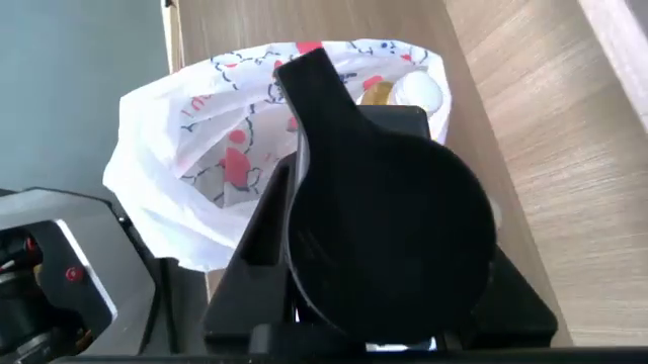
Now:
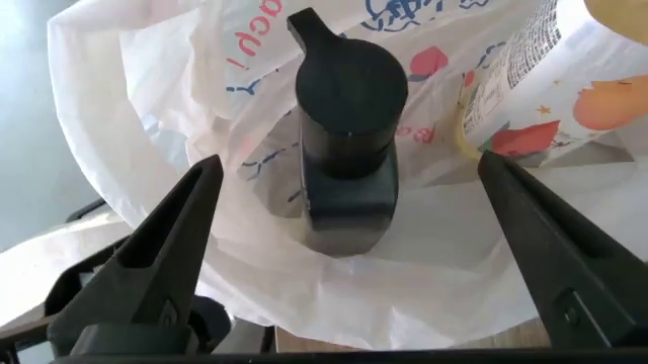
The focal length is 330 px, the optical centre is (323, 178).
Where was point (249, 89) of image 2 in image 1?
[189, 128]
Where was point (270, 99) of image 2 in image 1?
[204, 137]
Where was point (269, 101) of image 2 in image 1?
[202, 136]
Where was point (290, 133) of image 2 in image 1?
[212, 158]
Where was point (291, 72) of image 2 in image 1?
[218, 119]
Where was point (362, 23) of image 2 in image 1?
[266, 98]
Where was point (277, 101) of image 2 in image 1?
[207, 136]
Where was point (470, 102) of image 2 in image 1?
hidden
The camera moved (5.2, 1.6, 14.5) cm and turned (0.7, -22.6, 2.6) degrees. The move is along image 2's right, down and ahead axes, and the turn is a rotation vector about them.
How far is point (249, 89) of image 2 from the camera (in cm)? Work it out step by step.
Match in image 1: (189, 128)
Lens distortion: small
Corrected for the turn = (189, 128) rotated by (-0.7, 22.6, -2.6) degrees = (324, 139)
Parallax in x = 324 − 249 = 75 px
Pixels from centre = 324 − 323 = 1 px
Depth = (focal length × move right − pixels from centre × move ahead) / parallax = (330 × 5.2 − 1 × 14.5) / 75 = (1716 − 14.5) / 75 = 1701.5 / 75 = 22.7 cm
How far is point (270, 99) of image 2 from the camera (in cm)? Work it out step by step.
Match in image 1: (204, 137)
Lens distortion: small
Corrected for the turn = (204, 137) rotated by (-0.7, 22.6, -2.6) degrees = (337, 146)
Parallax in x = 337 − 270 = 67 px
Pixels from centre = 337 − 323 = 14 px
Depth = (focal length × move right − pixels from centre × move ahead) / parallax = (330 × 5.2 − 14 × 14.5) / 67 = (1716 − 203) / 67 = 1513 / 67 = 22.6 cm
